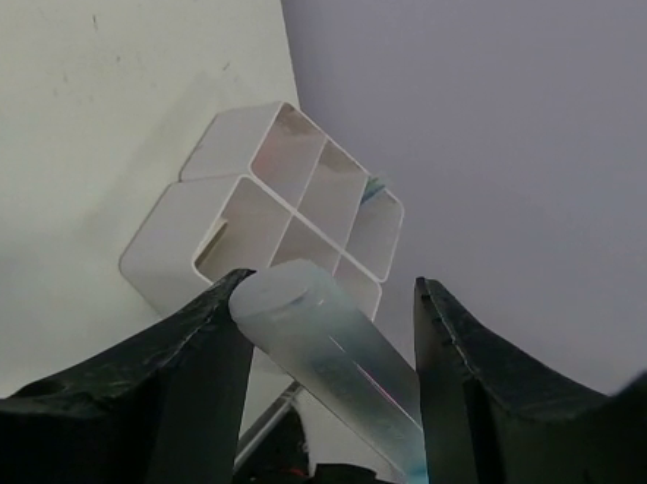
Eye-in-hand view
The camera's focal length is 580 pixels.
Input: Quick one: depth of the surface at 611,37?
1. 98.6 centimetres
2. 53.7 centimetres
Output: 2
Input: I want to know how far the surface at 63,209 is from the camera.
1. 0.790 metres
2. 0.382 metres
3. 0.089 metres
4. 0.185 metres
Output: 2
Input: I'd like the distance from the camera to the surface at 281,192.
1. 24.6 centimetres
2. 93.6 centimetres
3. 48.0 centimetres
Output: 3
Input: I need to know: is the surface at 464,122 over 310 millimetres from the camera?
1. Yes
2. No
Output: 1
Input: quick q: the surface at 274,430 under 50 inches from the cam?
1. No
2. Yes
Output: 2
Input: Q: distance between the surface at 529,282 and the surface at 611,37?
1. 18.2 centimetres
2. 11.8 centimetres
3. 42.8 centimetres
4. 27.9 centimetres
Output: 4
